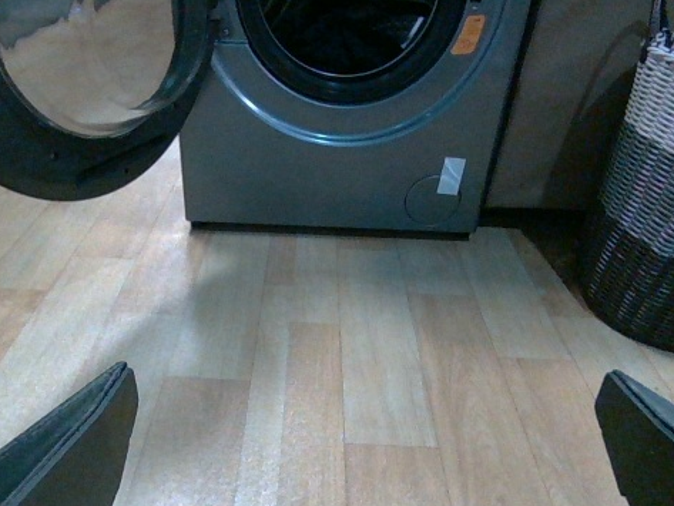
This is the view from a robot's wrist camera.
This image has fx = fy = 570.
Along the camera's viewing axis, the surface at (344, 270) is 1.115 m out.
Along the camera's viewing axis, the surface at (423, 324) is 0.989 m out.
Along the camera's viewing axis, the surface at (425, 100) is 1.035 m out.
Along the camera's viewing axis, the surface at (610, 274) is 1.009 m out.
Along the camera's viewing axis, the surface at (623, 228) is 0.972 m out.
